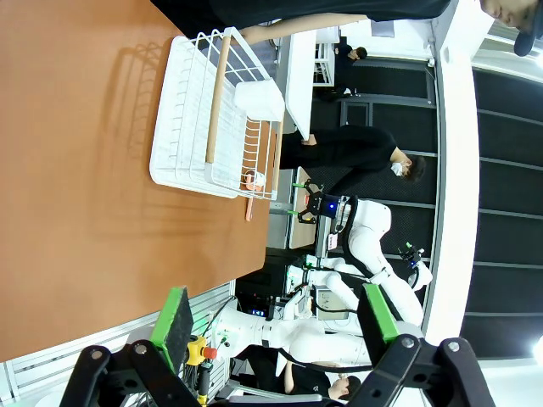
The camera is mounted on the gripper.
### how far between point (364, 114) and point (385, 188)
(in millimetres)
~1025 mm

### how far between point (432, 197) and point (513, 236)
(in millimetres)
~1256 mm

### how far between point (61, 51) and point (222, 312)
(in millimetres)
~943 mm

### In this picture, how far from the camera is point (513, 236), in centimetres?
~299.8 cm

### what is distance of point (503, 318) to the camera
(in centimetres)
~297.0 cm

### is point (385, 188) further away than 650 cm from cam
Nope

